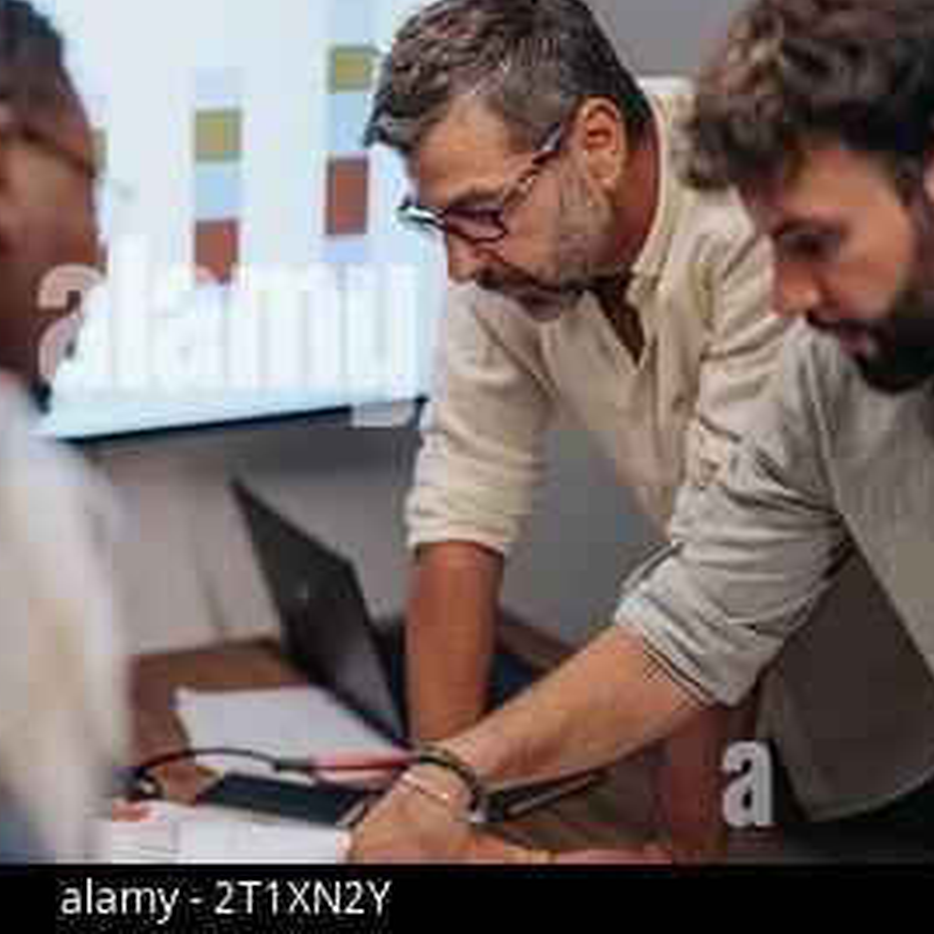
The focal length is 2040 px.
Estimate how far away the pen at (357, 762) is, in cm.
172.6
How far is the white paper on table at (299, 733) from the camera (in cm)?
182.4
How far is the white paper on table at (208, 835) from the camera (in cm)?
136.3
